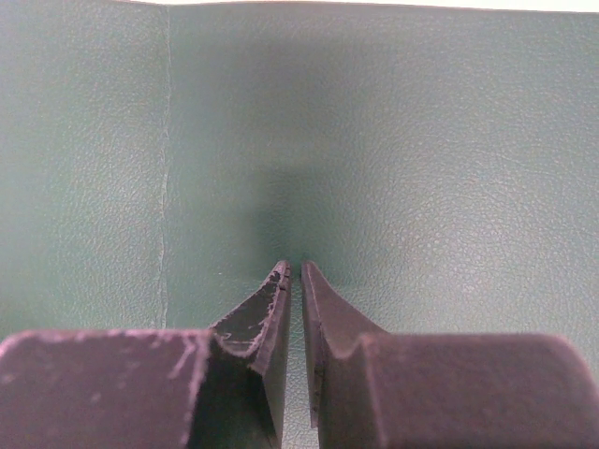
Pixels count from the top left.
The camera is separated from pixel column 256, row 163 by 144 millimetres.
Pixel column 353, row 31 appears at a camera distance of 135 millimetres.
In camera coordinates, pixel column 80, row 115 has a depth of 146 millimetres.
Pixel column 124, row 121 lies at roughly 145 millimetres from the camera.
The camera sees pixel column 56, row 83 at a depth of 145 millimetres.
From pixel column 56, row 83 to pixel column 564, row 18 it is 193 millimetres.
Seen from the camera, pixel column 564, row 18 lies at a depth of 128 millimetres.
